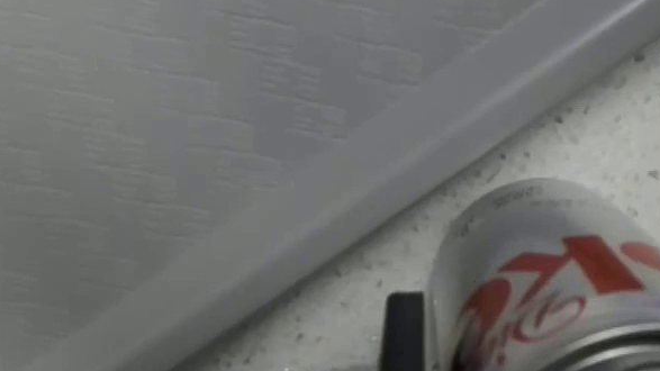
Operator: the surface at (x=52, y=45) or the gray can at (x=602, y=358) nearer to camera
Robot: The gray can at (x=602, y=358)
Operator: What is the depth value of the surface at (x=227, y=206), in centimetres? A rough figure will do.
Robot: Approximately 22 centimetres
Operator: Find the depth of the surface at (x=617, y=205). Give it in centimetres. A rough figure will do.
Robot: Approximately 21 centimetres
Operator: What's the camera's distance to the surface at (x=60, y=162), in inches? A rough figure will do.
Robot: Approximately 9 inches
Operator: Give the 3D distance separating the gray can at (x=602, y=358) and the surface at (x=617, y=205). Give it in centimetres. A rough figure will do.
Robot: Approximately 10 centimetres
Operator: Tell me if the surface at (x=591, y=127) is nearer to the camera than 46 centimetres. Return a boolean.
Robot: True
